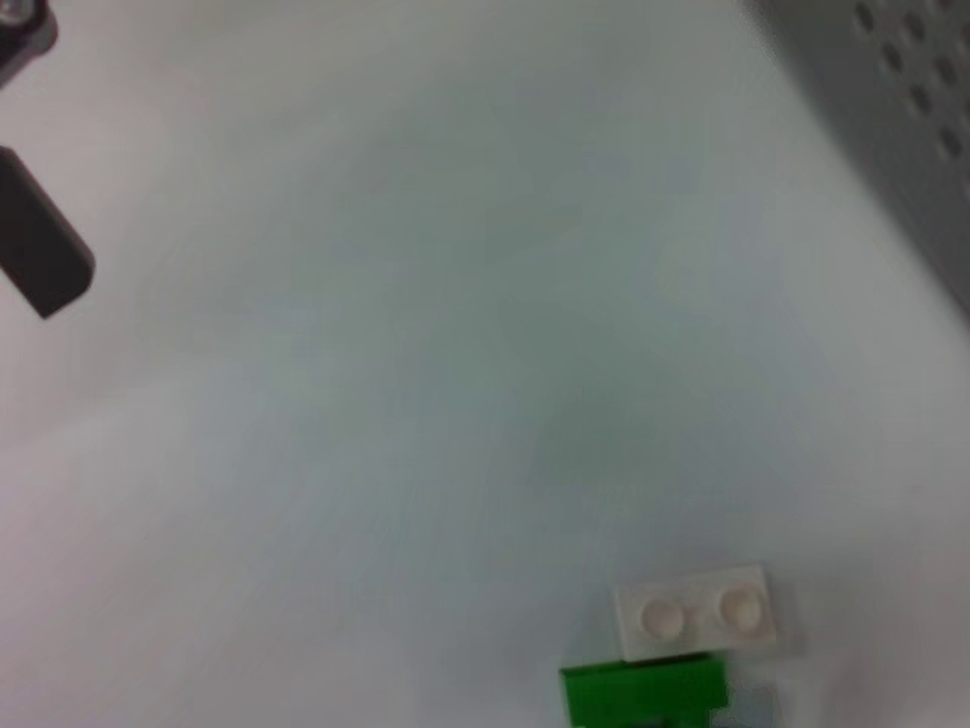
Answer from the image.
length the white block located at 719,610 please
No need to be exact. about 0.03 m
I'd like the distance from the camera to the white block located at 719,610. No need to be exact. about 0.19 m
